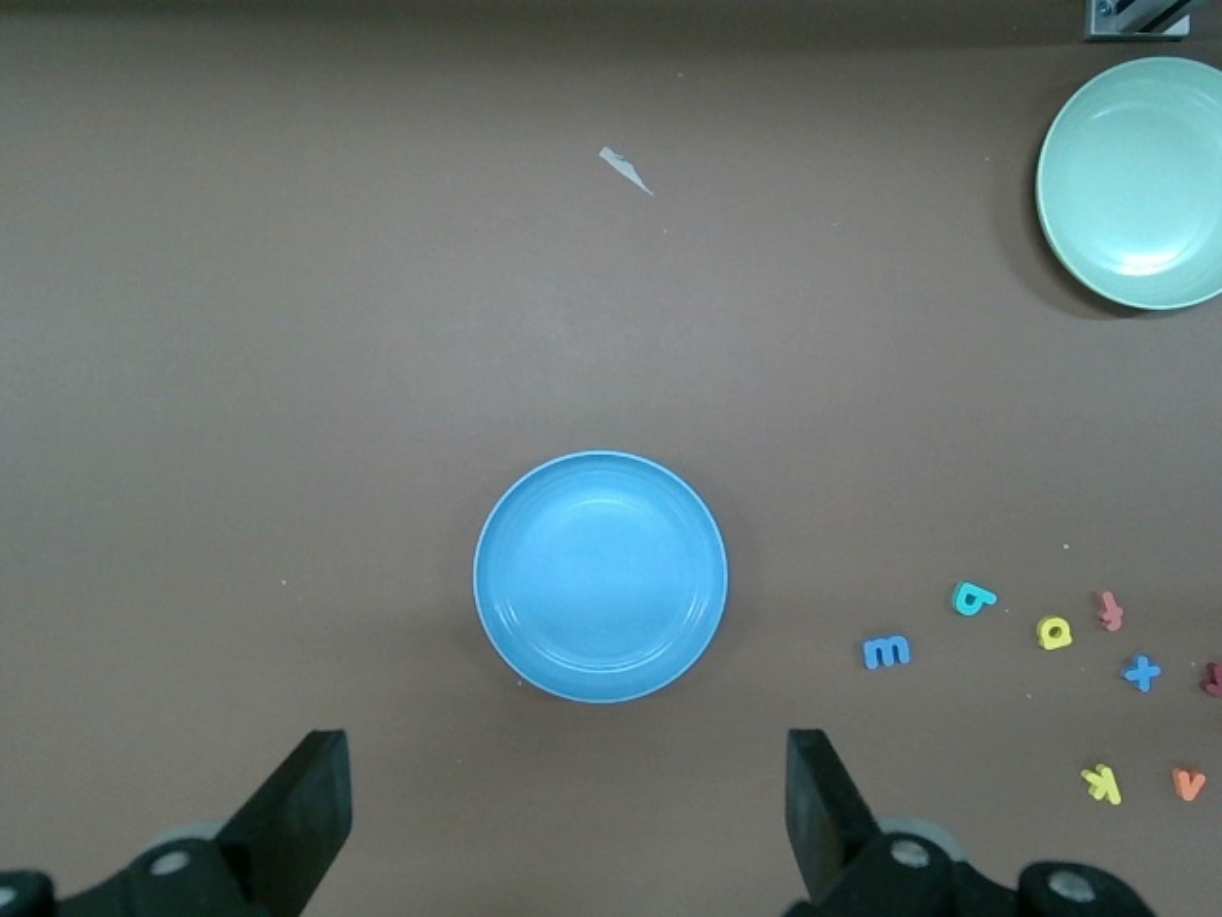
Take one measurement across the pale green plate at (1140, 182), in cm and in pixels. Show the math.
Real size ≈ 19.2 cm
Opposite edges: (1128, 62), (1128, 306)
Size in pixels = 306 - 62 = 244 px
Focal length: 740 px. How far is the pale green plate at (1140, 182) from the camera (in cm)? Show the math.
Distance from the camera = focal length × real size / size in pixels = 740 × 19.2 / 244 = 58.2 cm
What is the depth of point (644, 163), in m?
0.591
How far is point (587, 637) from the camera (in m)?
0.595
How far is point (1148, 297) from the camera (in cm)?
59.6
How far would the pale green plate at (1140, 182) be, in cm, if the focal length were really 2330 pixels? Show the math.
Distance from the camera = focal length × real size / size in pixels = 2330 × 19.2 / 244 = 183.3 cm
